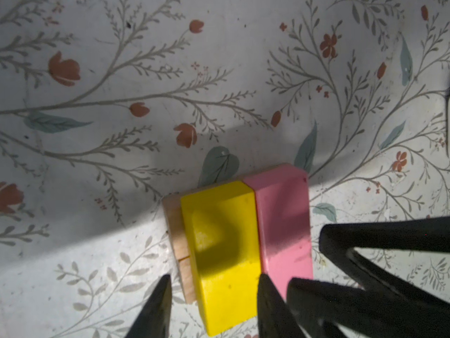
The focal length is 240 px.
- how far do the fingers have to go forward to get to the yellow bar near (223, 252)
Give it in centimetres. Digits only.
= 1.3
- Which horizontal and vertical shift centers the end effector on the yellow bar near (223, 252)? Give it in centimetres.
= 0.5 right, 0.5 up
